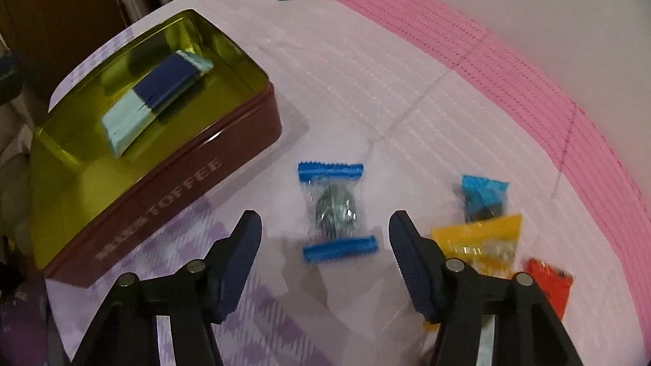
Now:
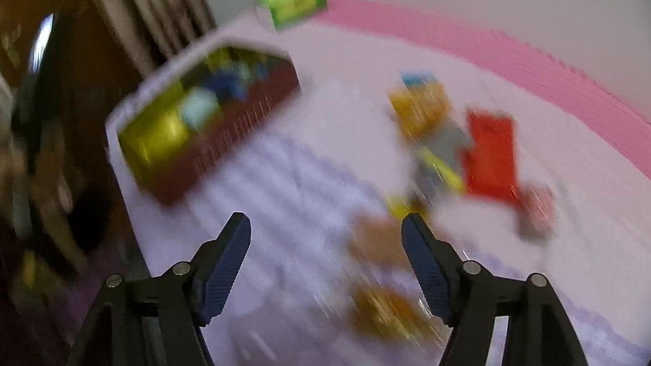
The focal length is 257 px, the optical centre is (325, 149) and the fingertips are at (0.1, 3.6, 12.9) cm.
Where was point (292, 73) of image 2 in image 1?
[270, 100]
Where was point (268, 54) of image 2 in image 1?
[242, 47]
